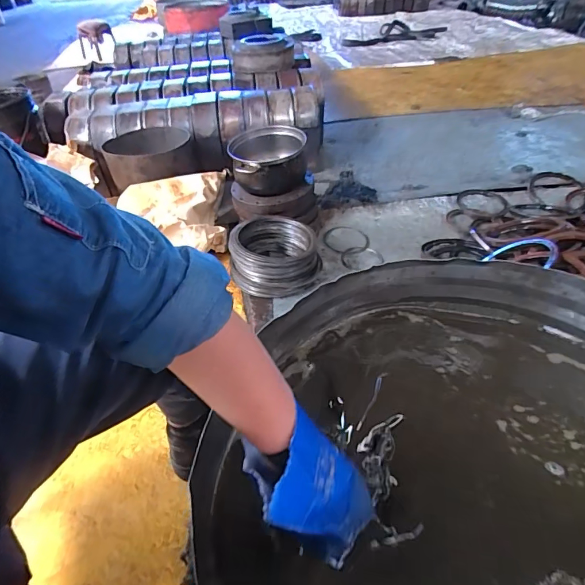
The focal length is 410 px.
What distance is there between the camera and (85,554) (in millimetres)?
715

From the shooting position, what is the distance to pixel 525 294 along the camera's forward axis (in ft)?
1.983

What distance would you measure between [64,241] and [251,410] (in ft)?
0.683

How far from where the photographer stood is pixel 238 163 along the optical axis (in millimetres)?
1119

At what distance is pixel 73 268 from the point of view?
0.798 ft

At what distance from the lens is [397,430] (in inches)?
20.68

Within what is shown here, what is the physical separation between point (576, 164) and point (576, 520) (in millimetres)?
1739

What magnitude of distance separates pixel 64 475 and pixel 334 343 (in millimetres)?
589

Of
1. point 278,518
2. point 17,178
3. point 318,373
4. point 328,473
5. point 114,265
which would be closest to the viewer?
point 17,178

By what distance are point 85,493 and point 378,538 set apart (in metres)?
0.591

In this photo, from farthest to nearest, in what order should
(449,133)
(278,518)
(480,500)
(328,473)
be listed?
(449,133) > (480,500) > (328,473) > (278,518)

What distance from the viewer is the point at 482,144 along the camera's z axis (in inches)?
75.82

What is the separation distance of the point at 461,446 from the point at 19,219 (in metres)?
0.499

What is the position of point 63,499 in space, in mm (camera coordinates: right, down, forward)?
(-416, 370, 761)

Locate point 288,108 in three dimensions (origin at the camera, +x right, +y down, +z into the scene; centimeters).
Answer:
(-1.7, -73.3, 157.5)

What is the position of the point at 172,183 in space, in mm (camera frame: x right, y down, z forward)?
(-373, -342, 1234)

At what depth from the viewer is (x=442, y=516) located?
457mm

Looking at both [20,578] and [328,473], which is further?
[20,578]

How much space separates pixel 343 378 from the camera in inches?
22.91

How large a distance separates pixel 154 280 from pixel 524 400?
1.570ft

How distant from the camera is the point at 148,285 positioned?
0.939ft

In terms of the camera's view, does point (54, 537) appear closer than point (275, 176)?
Yes

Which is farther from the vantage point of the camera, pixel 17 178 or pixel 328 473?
pixel 328 473
